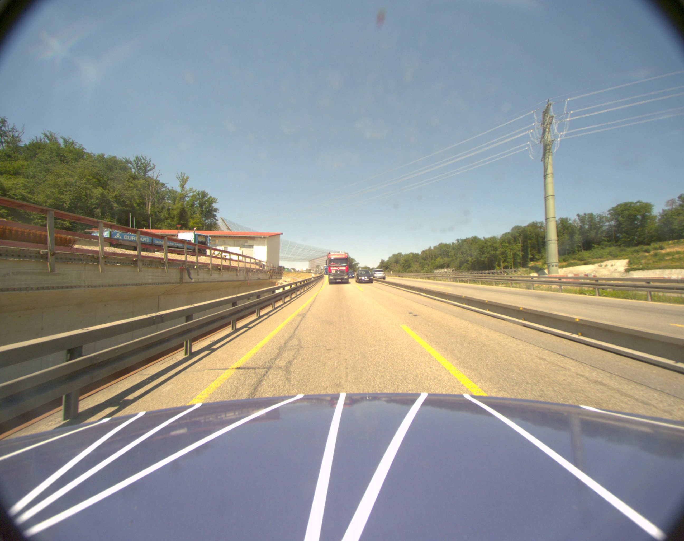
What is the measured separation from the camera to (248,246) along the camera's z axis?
3343cm

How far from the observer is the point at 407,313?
359 inches

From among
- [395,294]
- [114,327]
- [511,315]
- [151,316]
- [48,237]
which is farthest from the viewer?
[395,294]

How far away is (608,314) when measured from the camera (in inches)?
315

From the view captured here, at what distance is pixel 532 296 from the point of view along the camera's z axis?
13.2 meters

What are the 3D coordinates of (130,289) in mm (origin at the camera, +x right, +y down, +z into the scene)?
(-8846, 694, 9971)

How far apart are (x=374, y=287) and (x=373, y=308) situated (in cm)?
1239

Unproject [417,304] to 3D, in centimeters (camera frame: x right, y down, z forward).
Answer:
(352, 149, 1137)

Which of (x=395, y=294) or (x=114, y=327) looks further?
(x=395, y=294)

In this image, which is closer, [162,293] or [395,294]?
[162,293]

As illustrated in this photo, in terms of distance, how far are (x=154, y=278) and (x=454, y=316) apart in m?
13.2

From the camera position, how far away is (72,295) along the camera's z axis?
7810 mm

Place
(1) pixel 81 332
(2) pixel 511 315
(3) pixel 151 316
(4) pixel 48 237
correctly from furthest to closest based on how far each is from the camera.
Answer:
1. (3) pixel 151 316
2. (1) pixel 81 332
3. (4) pixel 48 237
4. (2) pixel 511 315

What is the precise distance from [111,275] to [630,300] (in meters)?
22.1

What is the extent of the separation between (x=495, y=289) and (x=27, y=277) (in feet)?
75.1

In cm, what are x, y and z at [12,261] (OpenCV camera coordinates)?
(-875, -32, 636)

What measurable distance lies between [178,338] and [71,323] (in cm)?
874

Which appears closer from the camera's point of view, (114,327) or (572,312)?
(572,312)

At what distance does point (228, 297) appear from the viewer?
22.0 m

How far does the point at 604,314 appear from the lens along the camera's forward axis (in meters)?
8.13

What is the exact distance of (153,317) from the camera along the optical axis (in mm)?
12741

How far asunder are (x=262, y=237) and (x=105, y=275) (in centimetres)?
2512

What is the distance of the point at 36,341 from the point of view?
7734 mm
